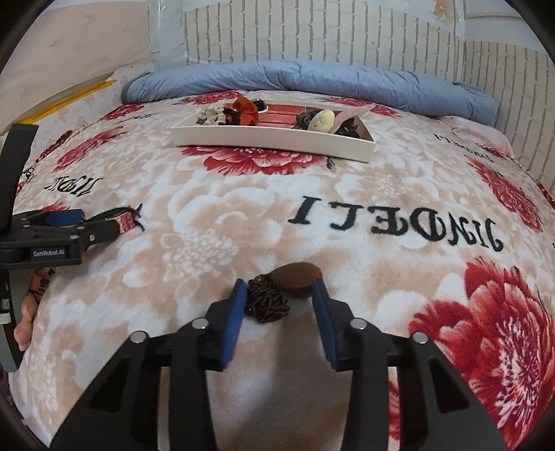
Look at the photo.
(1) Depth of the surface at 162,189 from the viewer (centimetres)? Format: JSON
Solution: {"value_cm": 22.8}
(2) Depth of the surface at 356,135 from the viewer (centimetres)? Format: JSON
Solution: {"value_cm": 31.5}
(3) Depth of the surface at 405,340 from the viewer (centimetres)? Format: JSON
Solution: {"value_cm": 6.8}
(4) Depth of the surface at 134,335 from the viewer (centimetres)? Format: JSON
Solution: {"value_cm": 6.1}
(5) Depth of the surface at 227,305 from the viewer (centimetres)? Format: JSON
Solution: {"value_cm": 9.2}
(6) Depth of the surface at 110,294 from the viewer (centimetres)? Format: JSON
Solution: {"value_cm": 11.6}
